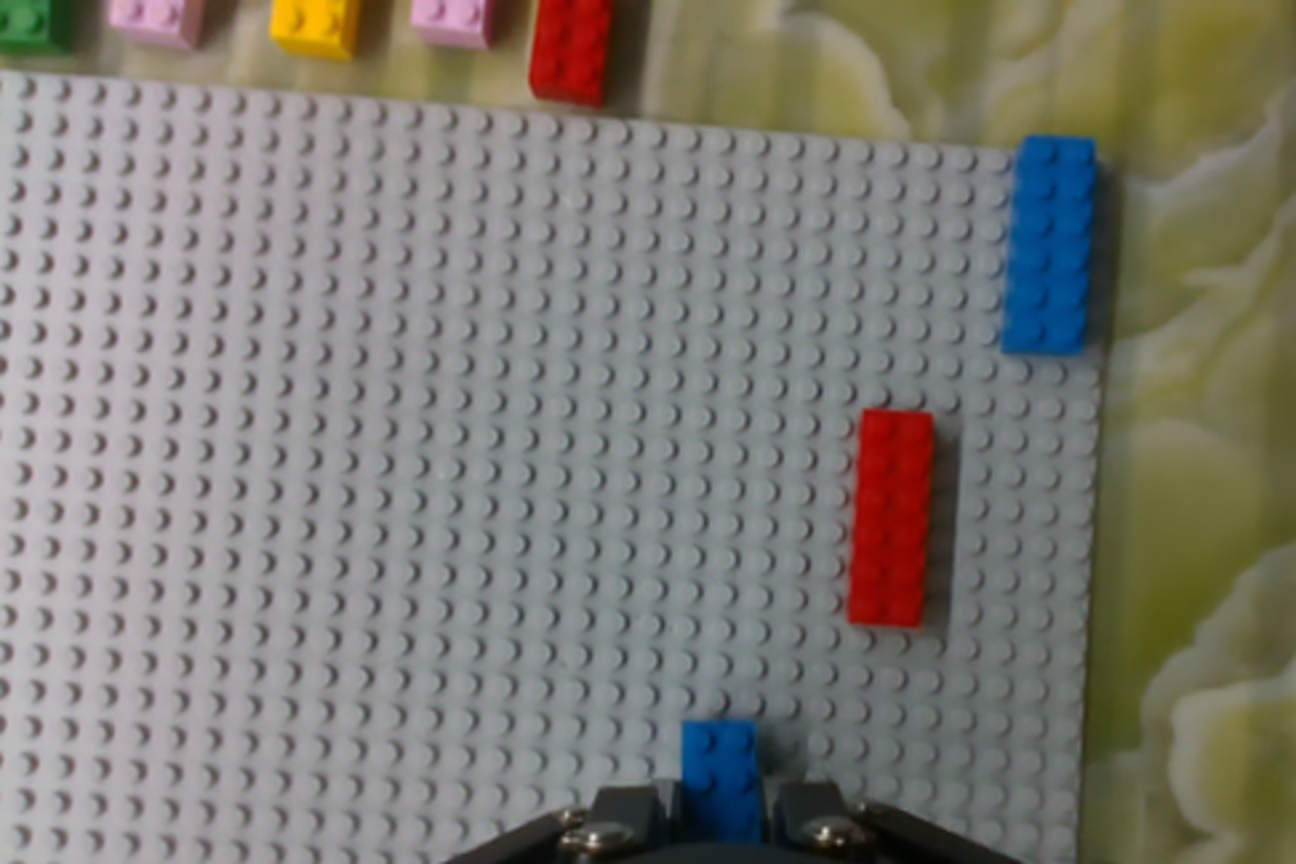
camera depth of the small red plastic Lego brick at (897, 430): 26 centimetres
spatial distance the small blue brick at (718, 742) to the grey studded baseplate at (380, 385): 11 centimetres
